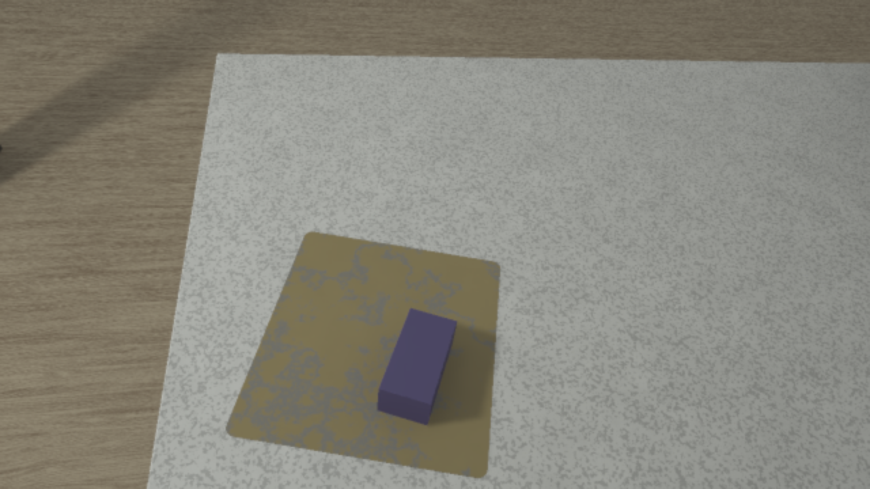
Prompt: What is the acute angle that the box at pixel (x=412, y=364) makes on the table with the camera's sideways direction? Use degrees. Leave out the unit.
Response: 75

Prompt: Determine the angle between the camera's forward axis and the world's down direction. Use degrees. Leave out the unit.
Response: 45

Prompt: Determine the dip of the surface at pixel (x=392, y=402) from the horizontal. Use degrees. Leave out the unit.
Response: 90

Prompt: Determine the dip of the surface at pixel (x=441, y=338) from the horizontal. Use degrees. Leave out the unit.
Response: 0

